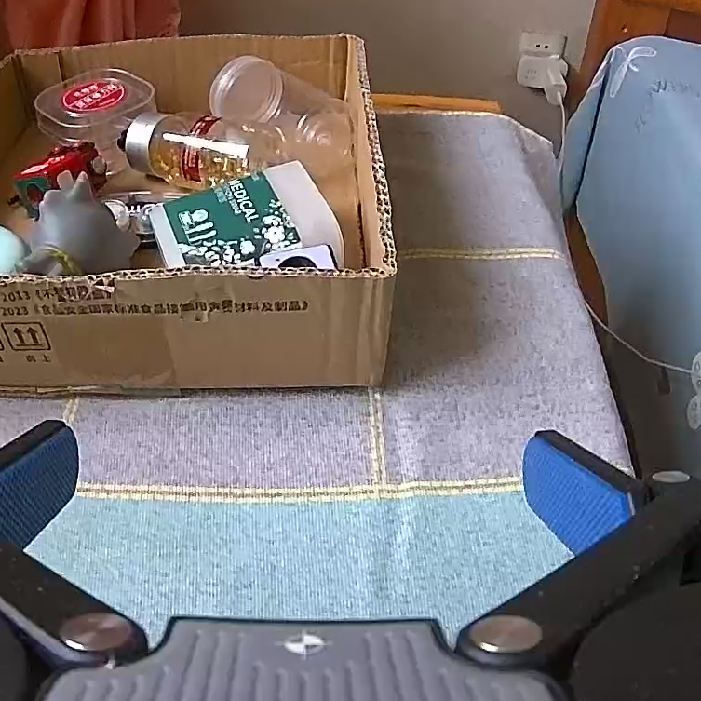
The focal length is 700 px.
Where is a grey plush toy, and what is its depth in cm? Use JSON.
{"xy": [75, 235], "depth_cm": 32.2}
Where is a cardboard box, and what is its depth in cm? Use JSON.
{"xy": [195, 328], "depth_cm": 28.9}
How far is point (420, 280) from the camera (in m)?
0.384
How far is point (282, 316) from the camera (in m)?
0.285
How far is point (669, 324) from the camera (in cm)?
71.5
